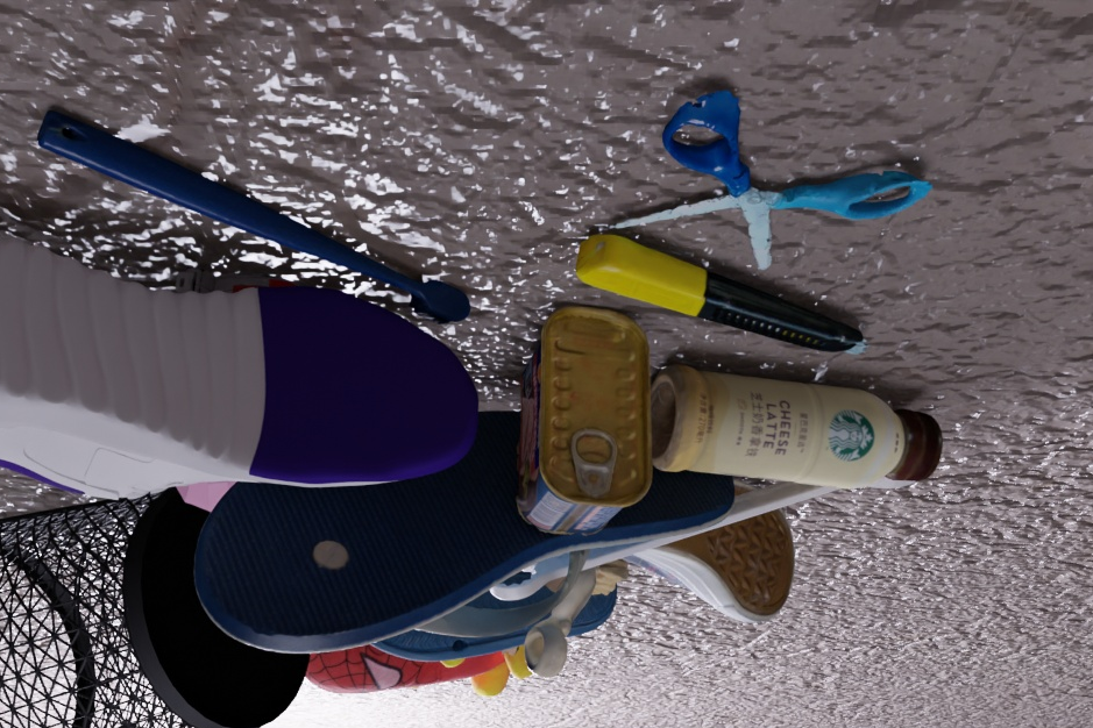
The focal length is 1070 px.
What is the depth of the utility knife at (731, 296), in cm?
49.4
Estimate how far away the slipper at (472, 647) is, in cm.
79.6
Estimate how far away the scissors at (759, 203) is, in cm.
42.0
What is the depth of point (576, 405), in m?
0.49
